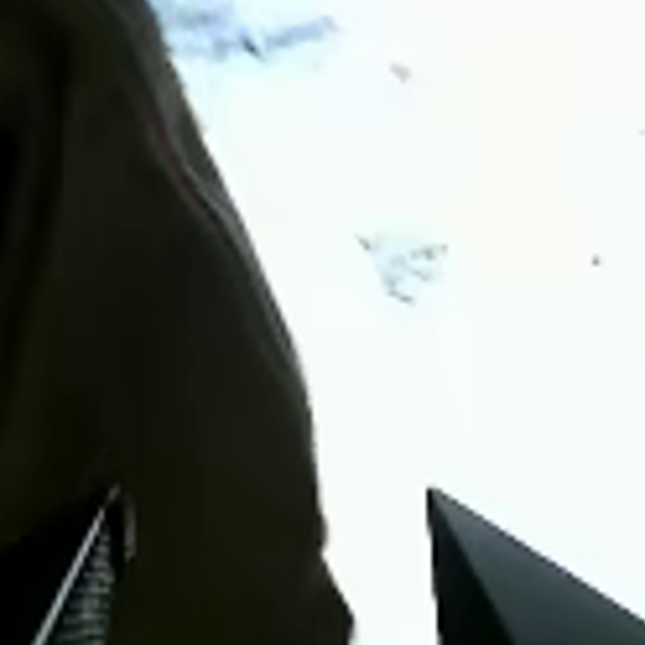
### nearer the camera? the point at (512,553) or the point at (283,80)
The point at (512,553)

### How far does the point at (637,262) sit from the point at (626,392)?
30 millimetres

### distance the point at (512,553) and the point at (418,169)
155 millimetres

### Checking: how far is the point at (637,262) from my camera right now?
276 millimetres

